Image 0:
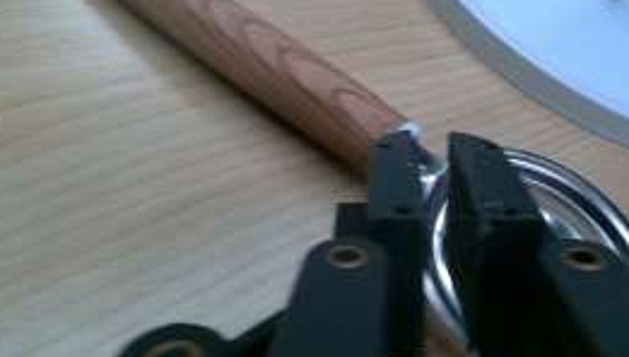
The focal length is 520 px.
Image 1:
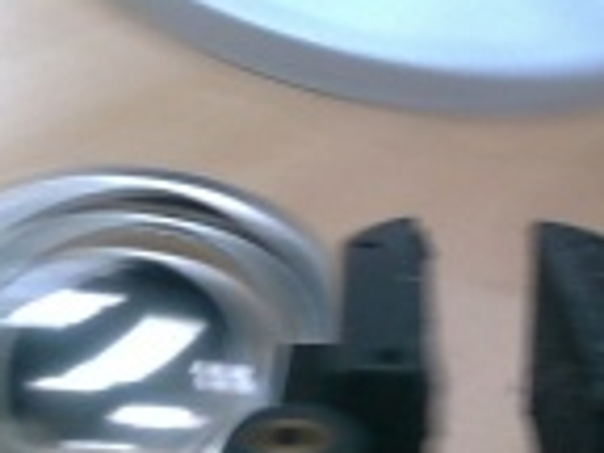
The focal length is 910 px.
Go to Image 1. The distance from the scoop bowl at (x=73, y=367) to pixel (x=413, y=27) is 10.9 centimeters.
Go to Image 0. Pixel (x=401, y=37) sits 19.9 centimeters from the camera.
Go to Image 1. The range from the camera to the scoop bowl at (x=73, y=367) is 13.9 centimeters.
